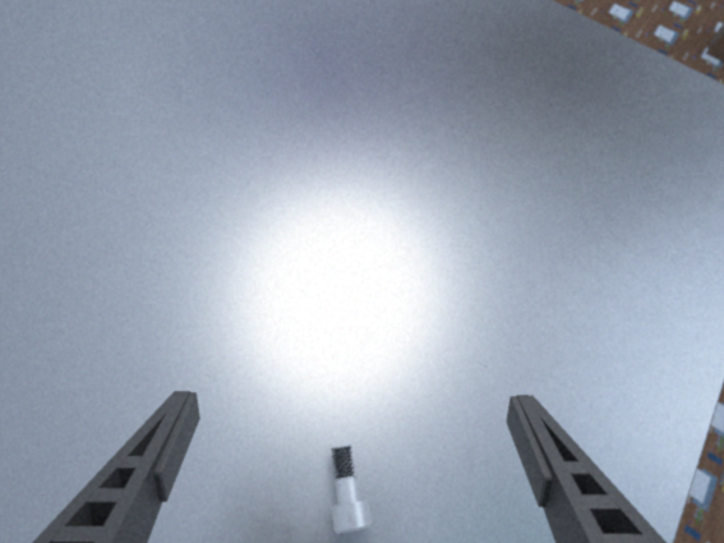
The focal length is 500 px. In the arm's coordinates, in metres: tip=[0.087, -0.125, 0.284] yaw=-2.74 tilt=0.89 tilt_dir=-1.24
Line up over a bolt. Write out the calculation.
Bolt: pixel (347, 495)
Where the gripper would land, going straight down: (323, 460)
Gap right in the image ≈ 0.016 m
Gap up in the image ≈ -0.022 m
Image right, in the arm's axes = (cos(yaw), sin(yaw)) = (cos(-2.74), sin(-2.74)) = (-0.920, -0.391)
Image up, in the arm's axes = (-sin(yaw), cos(yaw)) = (0.391, -0.920)
Move = gap right · image right + gap up · image up = 0.016 · (-0.920, -0.391) + (-0.022) · (0.391, -0.920) = (-0.023, 0.014) m
Target = tip + move = (0.087, -0.125) + (-0.023, 0.014) = (0.064, -0.111) m
Length of the move = √((-0.023)² + 0.014²) = 0.027 m
Lined up before the move (within 0.02 m)? 0.027 ≥ 0.02, so no
